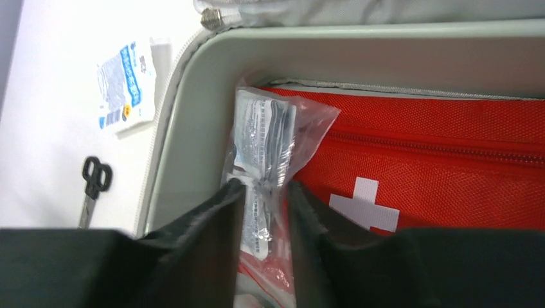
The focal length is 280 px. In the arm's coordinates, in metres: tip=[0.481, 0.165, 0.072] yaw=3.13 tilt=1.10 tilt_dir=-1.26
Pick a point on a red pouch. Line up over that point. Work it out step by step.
Red pouch: pixel (425, 162)
Where the gripper would land: (276, 186)
Error right in the image ≈ 0.075 m
Error up in the image ≈ 0.013 m
Image right, in the arm's axes = (cos(yaw), sin(yaw)) = (cos(3.13), sin(3.13)) = (-1.000, 0.012)
Image up, in the arm's axes = (-sin(yaw), cos(yaw)) = (-0.012, -1.000)
Move = error right * image right + error up * image up = 0.075 * (-1.000, 0.012) + 0.013 * (-0.012, -1.000) = (-0.075, -0.012) m
New position = tip + move = (0.481, 0.165) + (-0.075, -0.012) = (0.406, 0.153) m
Length of the move = sqrt((-0.075)^2 + (-0.012)^2) = 0.076 m
Lined up already (within 0.02 m)? 0.076 >= 0.02, so no
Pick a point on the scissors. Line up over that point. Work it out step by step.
Scissors: pixel (97, 170)
Where the gripper would land: (276, 186)
Error right in the image ≈ -0.278 m
Error up in the image ≈ 0.020 m
Image right, in the arm's axes = (cos(yaw), sin(yaw)) = (cos(3.13), sin(3.13)) = (-1.000, 0.012)
Image up, in the arm's axes = (-sin(yaw), cos(yaw)) = (-0.012, -1.000)
Move = error right * image right + error up * image up = -0.278 * (-1.000, 0.012) + 0.020 * (-0.012, -1.000) = (0.278, -0.023) m
New position = tip + move = (0.481, 0.165) + (0.278, -0.023) = (0.759, 0.142) m
Length of the move = sqrt(0.278^2 + (-0.023)^2) = 0.279 m
Lined up already (within 0.02 m)? 0.279 >= 0.02, so no
